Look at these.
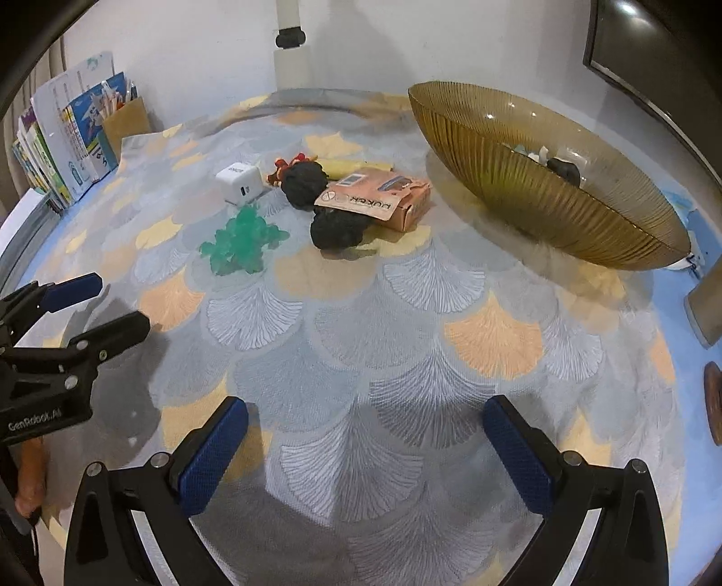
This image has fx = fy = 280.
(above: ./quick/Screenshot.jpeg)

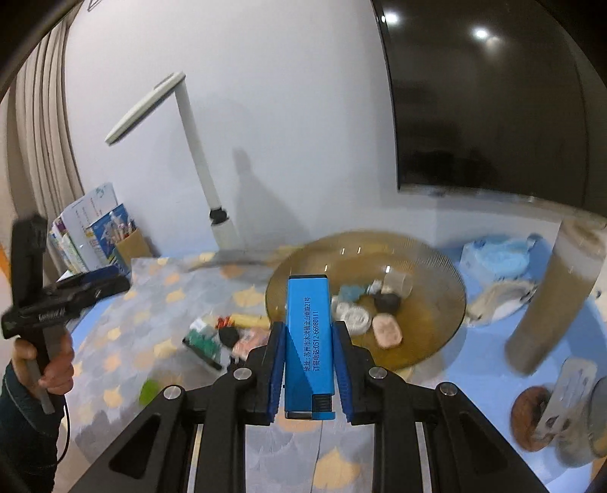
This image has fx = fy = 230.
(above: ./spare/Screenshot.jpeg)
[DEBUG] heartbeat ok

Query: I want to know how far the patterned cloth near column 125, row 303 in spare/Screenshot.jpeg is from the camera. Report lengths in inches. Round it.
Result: Approx. 18 inches.
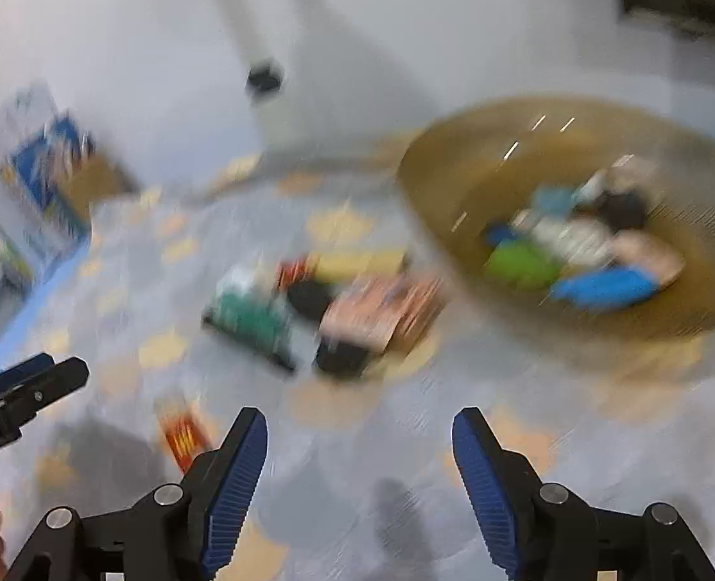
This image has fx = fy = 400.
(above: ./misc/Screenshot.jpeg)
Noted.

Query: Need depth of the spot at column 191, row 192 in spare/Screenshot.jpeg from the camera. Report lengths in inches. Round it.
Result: Approx. 20 inches.
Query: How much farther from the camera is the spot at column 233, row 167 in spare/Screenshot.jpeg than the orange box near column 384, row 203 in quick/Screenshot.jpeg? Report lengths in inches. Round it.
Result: 12 inches.
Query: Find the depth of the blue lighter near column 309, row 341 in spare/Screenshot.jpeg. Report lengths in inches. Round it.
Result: Approx. 4 inches.
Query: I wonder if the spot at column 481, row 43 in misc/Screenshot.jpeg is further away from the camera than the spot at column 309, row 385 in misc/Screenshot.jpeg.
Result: Yes.
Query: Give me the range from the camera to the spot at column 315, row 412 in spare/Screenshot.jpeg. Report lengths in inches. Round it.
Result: Approx. 3 inches.
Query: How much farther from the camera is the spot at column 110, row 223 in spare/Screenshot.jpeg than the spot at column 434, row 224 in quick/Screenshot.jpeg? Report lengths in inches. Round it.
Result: 14 inches.
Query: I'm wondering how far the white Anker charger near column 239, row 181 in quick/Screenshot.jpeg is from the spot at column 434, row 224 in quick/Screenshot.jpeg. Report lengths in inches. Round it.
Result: Approx. 6 inches.
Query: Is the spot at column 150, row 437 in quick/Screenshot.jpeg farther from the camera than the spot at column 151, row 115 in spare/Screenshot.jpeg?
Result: No.
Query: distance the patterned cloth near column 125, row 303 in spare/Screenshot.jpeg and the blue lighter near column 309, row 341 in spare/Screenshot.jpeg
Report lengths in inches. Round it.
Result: Approx. 23 inches.
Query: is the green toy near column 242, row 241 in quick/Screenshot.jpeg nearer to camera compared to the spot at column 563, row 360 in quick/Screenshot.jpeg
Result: No.
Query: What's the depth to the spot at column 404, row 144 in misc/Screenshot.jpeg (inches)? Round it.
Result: Approx. 15 inches.
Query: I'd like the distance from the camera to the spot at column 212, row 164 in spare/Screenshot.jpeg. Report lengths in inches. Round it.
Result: Approx. 18 inches.
